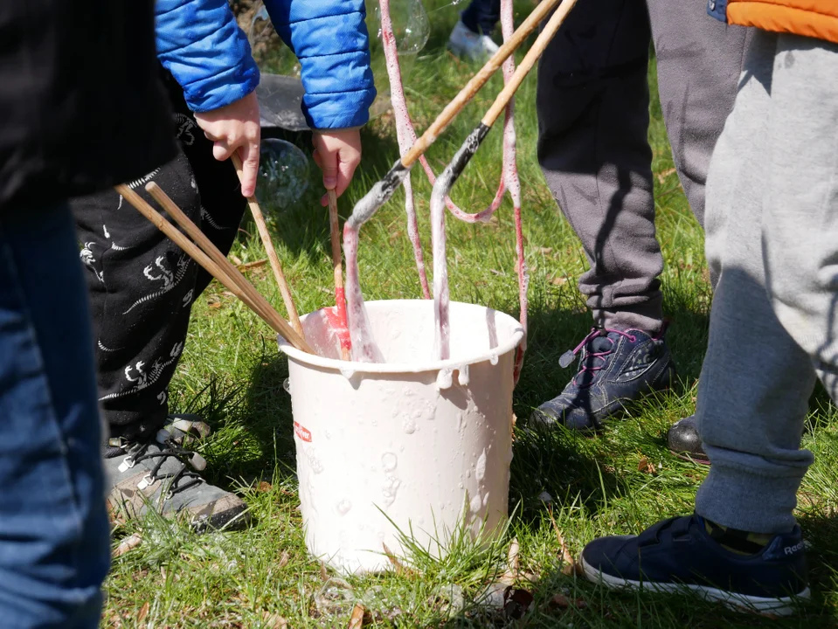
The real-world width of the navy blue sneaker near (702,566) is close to 0.07 meters.
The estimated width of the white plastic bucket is 0.28 meters.
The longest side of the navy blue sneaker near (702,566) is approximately 0.23 meters.
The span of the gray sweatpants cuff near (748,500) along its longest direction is 0.10 meters.
